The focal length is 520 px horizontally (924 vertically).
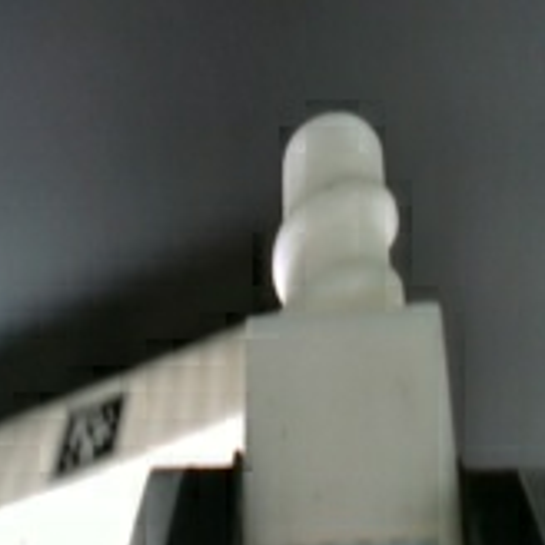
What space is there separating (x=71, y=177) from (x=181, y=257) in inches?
1.55

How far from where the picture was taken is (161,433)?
0.598ft

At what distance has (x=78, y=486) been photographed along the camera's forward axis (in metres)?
0.183

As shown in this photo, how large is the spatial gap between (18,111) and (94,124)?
0.024 metres

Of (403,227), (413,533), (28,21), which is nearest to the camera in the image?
(413,533)

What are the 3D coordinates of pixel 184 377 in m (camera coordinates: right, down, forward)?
(-0.032, 0.021, 0.194)

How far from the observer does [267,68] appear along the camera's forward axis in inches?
6.96

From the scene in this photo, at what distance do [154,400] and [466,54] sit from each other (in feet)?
0.427

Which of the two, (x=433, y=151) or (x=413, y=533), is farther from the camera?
(x=433, y=151)

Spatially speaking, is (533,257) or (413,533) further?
(533,257)

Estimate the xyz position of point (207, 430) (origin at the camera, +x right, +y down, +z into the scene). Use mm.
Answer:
(-21, 29, 179)

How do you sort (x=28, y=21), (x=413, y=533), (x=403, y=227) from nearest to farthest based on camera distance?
(x=413, y=533), (x=28, y=21), (x=403, y=227)

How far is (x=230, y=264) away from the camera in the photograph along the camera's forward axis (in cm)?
19.5

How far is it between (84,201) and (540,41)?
16.3 centimetres

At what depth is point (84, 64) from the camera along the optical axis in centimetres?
17.4

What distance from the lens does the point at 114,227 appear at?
189 mm

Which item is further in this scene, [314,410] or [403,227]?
[403,227]

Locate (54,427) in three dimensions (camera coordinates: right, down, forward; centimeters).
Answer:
(-7.8, 3.1, 19.9)

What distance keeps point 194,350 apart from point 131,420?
0.026 metres

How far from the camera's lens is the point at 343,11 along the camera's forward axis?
17.3 centimetres

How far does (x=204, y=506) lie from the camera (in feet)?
0.258

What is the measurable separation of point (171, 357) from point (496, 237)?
12.7 cm

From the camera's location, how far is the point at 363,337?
0.078 m
